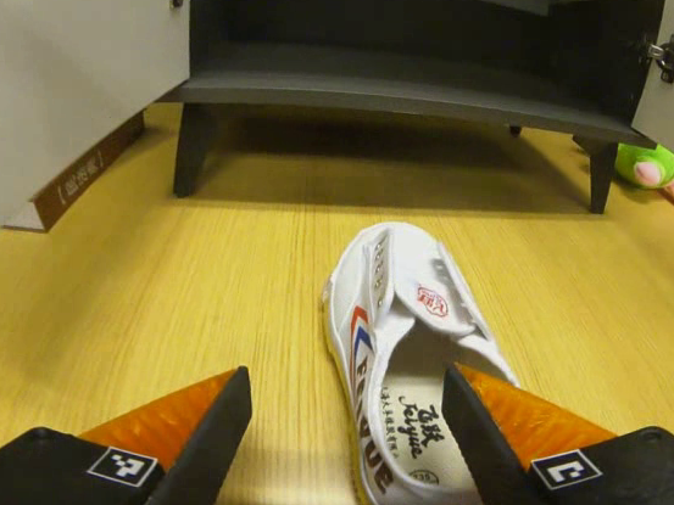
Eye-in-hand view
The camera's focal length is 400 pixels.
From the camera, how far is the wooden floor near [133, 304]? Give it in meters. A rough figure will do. 0.25m.
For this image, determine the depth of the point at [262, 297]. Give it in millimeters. 269mm.
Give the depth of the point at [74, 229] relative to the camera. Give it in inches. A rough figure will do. 12in.
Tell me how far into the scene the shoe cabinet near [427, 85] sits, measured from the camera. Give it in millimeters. 325mm.
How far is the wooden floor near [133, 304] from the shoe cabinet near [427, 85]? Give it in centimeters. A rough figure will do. 33cm.
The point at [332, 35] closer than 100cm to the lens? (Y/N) Y.
